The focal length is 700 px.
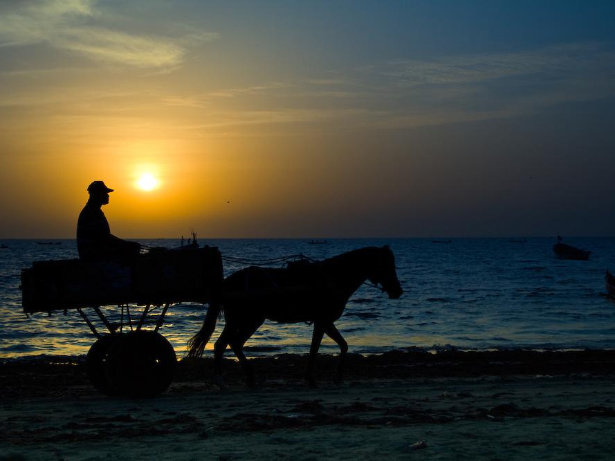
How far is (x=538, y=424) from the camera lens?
827cm

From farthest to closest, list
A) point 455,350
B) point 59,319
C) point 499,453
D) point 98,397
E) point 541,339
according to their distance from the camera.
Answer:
point 59,319
point 541,339
point 455,350
point 98,397
point 499,453

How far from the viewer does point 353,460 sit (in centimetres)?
667

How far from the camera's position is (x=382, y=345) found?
20251 mm

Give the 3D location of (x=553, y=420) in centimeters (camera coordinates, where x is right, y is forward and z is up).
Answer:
(297, 847, -230)

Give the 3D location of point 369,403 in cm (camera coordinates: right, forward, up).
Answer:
(88, 989, -245)

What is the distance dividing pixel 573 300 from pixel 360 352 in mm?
21819

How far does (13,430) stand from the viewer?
8326 mm

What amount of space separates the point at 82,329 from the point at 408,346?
441 inches

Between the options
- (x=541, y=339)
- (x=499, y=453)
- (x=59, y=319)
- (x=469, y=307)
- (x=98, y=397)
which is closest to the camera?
(x=499, y=453)

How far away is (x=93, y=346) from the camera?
11.0 m

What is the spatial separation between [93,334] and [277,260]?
34.9 feet

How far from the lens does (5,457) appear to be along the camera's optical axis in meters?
6.84

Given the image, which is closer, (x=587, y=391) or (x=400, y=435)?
(x=400, y=435)

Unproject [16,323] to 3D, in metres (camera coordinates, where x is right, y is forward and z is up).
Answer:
(-10.60, 25.37, -3.38)

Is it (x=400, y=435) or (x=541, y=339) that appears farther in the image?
(x=541, y=339)

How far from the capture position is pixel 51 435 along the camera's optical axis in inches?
312

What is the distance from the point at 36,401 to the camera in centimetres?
1063

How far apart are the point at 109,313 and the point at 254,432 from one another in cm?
2464

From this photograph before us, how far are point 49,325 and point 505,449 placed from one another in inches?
822

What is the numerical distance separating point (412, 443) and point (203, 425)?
2599 millimetres

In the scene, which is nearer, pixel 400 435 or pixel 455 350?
pixel 400 435

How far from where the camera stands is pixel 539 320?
26.8m
